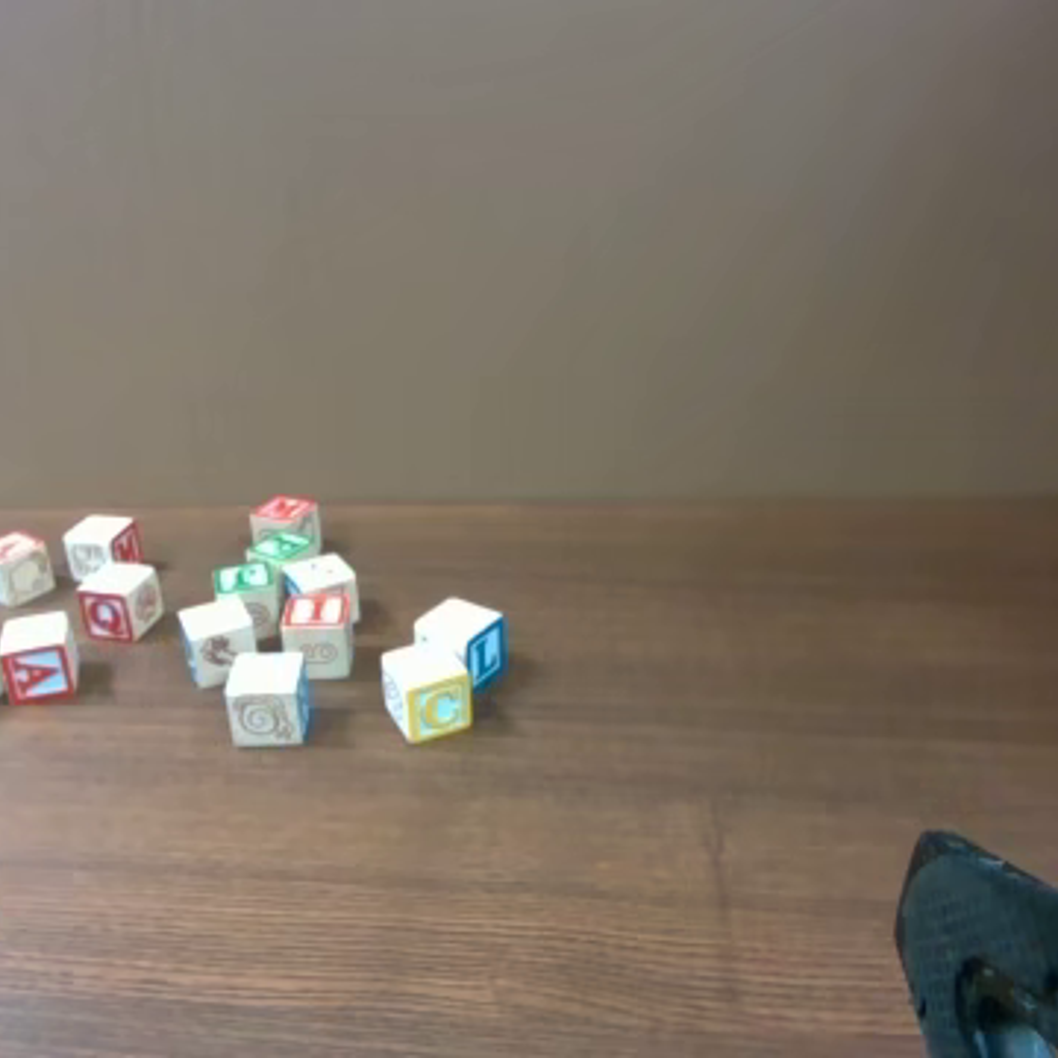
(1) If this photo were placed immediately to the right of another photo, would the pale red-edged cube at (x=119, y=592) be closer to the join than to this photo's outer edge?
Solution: Yes
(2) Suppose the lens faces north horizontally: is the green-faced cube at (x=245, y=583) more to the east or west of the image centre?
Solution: West
